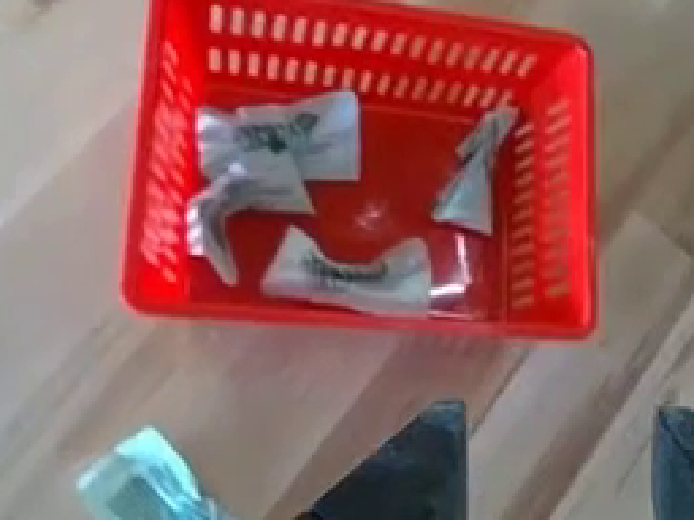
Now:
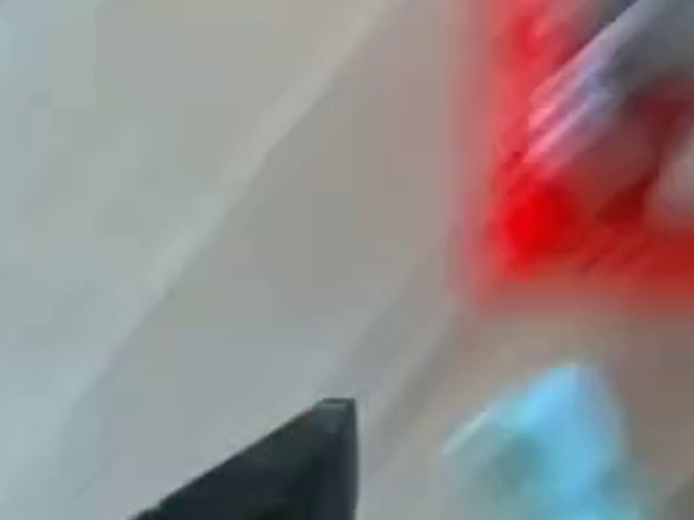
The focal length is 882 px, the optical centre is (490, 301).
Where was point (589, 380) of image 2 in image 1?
[210, 413]
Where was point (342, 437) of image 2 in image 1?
on the gripper
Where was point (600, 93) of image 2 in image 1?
[213, 216]
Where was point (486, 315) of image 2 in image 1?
[133, 369]
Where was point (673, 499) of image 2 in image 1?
[274, 496]
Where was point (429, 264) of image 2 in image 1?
[89, 333]
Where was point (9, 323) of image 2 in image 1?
out of view
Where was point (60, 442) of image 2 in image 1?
out of view
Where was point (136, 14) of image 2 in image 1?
out of view
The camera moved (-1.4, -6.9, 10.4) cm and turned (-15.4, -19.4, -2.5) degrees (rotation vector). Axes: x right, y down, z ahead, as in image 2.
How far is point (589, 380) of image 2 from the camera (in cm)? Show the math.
Same point in image 1: (210, 413)
Lens distortion: small
Without the rotation = (210, 413) rotated by (15.4, 19.4, 2.5) degrees = (519, 167)
Shift in y = 167 - 380 = -213 px
Pixels from centre = 167 - 301 = -134 px
Depth = (focal length * move down - pixels from centre * move ahead) / shift = (882 * (-6.9) - (-134) * 10.4) / (-213) = (-6085.8 - (-1393.6)) / (-213) = -4692.2 / (-213) = 22.0 cm
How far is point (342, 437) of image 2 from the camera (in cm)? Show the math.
Same point in image 1: it moves with the camera, so can't triangulate
Estimated depth ≈ 9.8 cm
